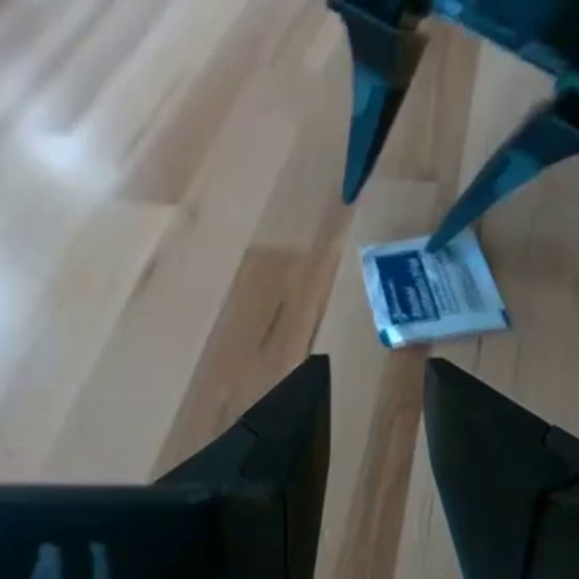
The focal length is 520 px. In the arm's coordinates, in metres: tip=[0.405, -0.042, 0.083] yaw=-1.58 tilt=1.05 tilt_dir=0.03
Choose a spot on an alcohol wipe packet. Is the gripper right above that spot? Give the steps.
Alcohol wipe packet: pixel (433, 295)
Going straight down, the gripper lands at: (389, 504)
Gap right in the image ~ 0.023 m
Gap up in the image ~ 0.079 m
Image right, in the arm's axes = (cos(yaw), sin(yaw)) = (cos(-1.58), sin(-1.58)) = (-0.009, -1.000)
Image up, in the arm's axes = (-sin(yaw), cos(yaw)) = (1.000, -0.009)
Move = gap right * image right + gap up * image up = 0.023 * (-0.009, -1.000) + 0.079 * (1.000, -0.009) = (0.079, -0.024) m
New position = tip + move = (0.405, -0.042) + (0.079, -0.024) = (0.484, -0.066) m
Length of the move = sqrt(0.079**2 + (-0.024)**2) = 0.083 m
Lined up (within 0.02 m)? 0.083 >= 0.02, so no
